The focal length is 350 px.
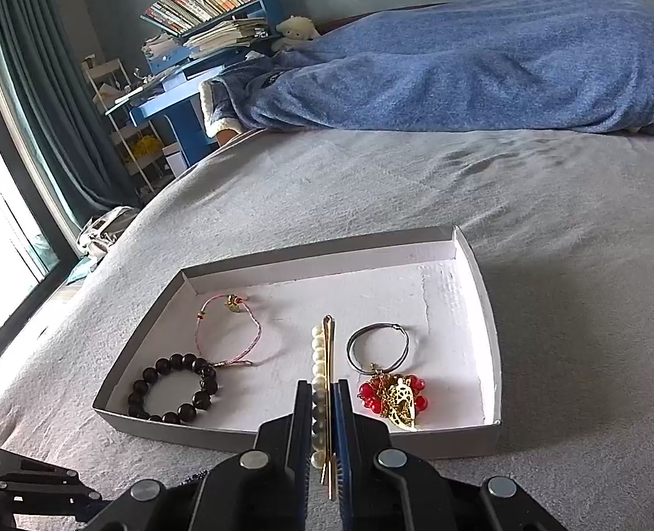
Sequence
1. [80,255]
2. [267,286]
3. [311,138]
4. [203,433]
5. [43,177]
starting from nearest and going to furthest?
[203,433]
[267,286]
[311,138]
[43,177]
[80,255]

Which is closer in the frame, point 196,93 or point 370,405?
point 370,405

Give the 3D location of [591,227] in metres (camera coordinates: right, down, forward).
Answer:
(0.287, -0.052, 0.299)

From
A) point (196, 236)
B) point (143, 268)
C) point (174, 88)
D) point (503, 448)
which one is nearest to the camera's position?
point (503, 448)

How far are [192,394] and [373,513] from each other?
0.230 m

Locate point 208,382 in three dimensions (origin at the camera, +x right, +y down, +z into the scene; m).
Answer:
(-0.091, 0.087, 0.245)

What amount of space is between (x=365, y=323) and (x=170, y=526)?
0.734 feet

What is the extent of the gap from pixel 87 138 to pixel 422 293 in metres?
2.081

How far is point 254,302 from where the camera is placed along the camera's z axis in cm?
33.4

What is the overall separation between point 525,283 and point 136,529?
30.0 cm

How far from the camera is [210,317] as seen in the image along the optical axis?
332 millimetres

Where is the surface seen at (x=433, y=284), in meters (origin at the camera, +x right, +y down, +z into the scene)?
(0.089, 0.015, 0.283)

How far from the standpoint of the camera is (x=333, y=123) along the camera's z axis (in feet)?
2.772

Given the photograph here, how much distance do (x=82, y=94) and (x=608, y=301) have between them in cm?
230.9

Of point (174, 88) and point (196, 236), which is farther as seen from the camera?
point (174, 88)

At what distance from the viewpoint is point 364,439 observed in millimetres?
85

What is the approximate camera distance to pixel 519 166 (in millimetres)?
446

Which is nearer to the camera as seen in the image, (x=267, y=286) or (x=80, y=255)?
(x=267, y=286)

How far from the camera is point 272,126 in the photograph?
2.947 ft

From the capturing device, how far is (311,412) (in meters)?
0.097

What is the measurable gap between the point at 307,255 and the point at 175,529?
0.281 m

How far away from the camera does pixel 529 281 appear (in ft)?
0.860

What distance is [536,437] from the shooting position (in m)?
0.156
